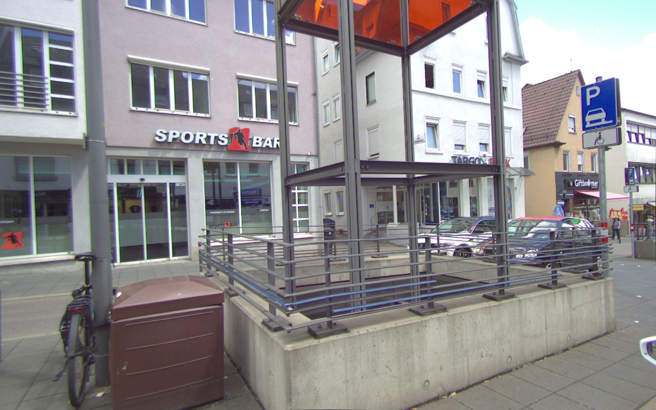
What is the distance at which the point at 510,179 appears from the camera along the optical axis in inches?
800

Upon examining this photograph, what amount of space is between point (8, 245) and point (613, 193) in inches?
1278

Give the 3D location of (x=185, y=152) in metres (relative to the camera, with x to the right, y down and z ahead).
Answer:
(-4.78, -1.74, 11.04)

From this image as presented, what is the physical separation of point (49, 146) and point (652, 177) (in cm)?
4561

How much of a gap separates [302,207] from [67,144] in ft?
25.2

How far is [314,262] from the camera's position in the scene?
10.8m

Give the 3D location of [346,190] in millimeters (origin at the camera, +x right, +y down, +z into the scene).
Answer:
(155, -159, 3264)

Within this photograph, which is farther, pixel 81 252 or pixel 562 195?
pixel 562 195

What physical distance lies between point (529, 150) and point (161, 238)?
2410 centimetres

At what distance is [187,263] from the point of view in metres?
10.3

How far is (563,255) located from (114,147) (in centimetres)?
1126

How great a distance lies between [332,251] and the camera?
6053 millimetres

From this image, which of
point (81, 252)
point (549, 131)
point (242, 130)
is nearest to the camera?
point (81, 252)

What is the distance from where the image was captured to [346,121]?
10.7ft

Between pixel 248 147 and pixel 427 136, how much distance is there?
9613 millimetres

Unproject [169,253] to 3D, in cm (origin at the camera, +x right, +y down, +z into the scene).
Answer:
(-533, 145, 1111)

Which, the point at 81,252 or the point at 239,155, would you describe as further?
the point at 239,155

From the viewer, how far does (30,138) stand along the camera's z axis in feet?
29.2

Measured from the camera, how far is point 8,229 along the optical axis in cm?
907

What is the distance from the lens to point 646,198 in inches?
1115

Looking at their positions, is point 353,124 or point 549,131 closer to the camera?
point 353,124

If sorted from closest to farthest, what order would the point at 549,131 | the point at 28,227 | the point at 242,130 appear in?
the point at 28,227 < the point at 242,130 < the point at 549,131

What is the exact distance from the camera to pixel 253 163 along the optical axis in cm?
1442
